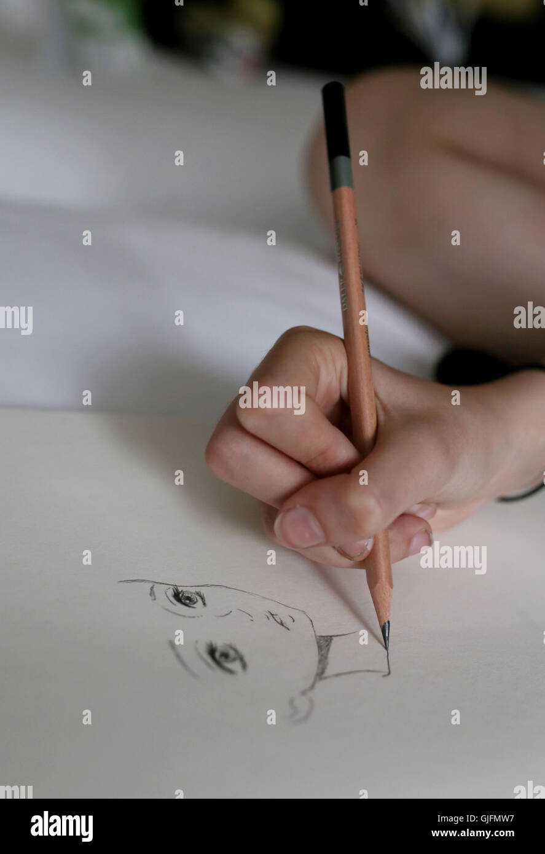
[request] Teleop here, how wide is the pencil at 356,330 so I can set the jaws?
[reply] About 6 mm
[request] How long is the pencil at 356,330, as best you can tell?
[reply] About 165 mm
